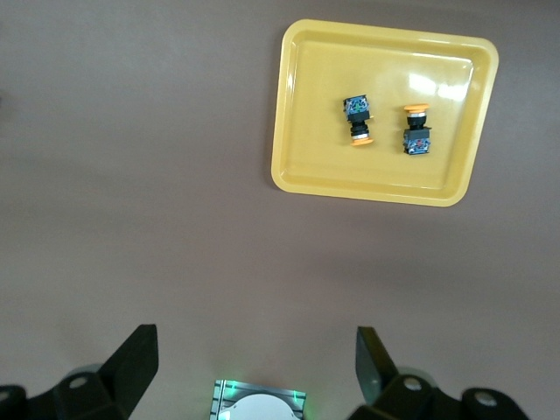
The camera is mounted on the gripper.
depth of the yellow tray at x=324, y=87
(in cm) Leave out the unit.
55.1

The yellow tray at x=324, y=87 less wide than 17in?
Yes.

